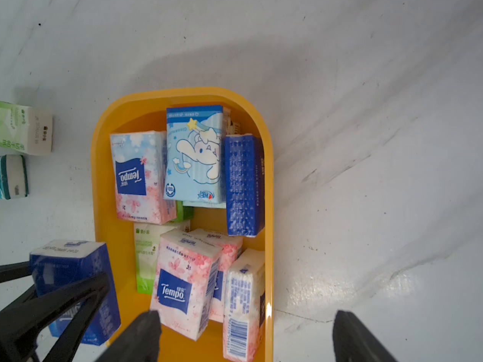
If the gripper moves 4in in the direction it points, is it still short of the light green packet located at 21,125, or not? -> Yes.
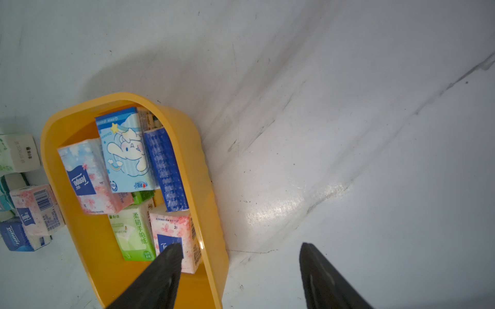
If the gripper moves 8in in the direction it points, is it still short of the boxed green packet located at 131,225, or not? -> No.
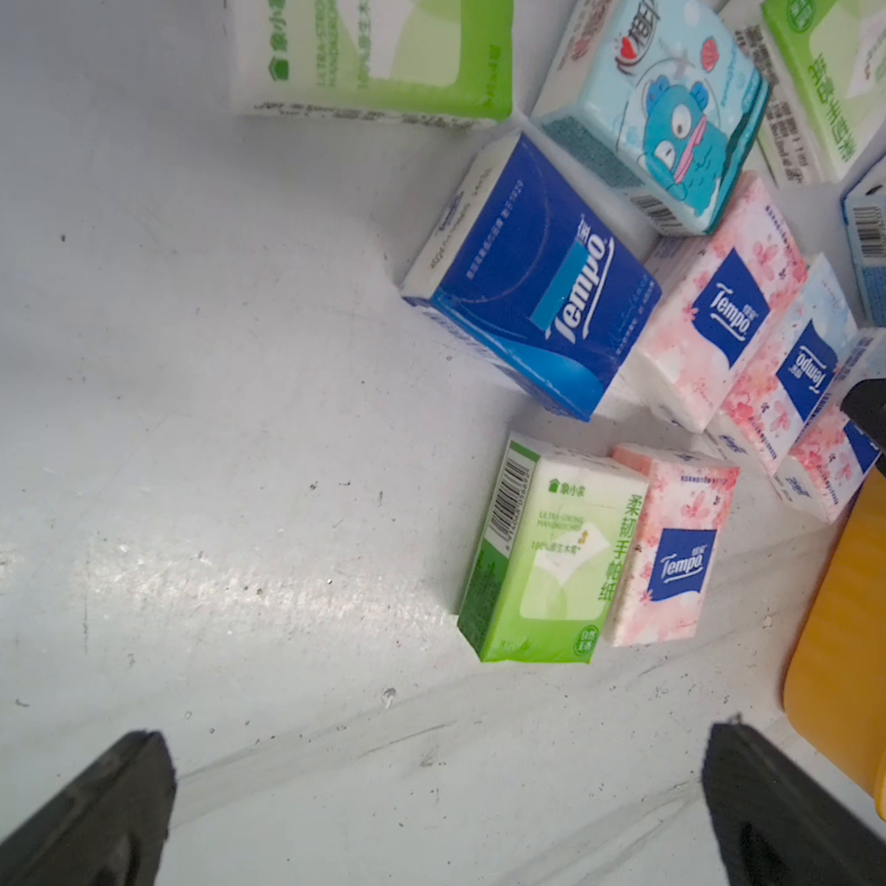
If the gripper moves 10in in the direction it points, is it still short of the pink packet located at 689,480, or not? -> No.
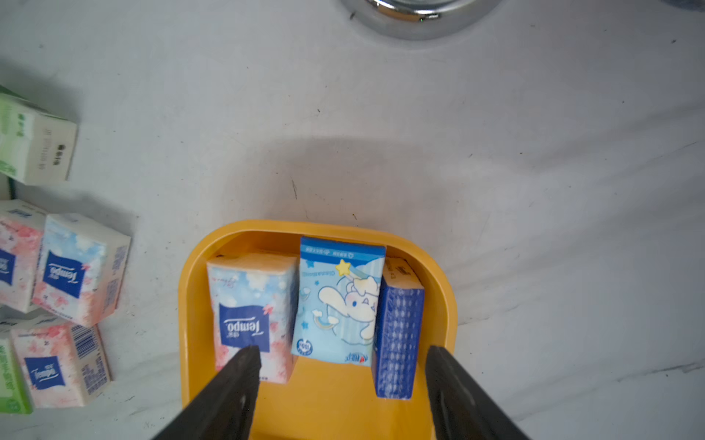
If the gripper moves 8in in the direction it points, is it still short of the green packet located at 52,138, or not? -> No.
